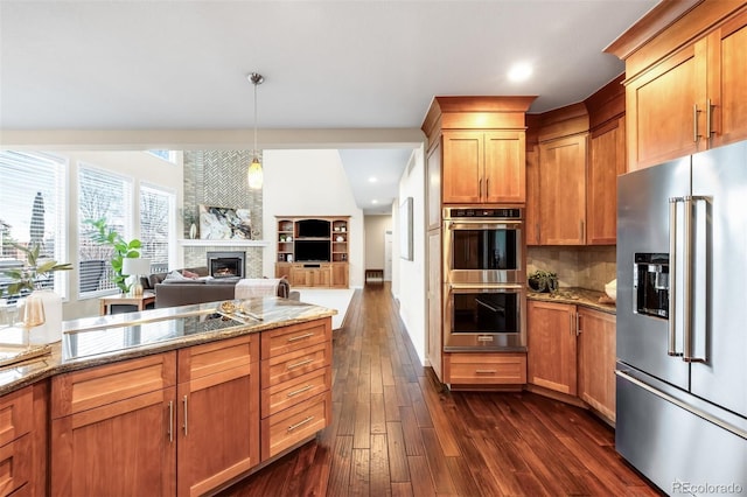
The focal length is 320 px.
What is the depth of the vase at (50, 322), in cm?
140.1
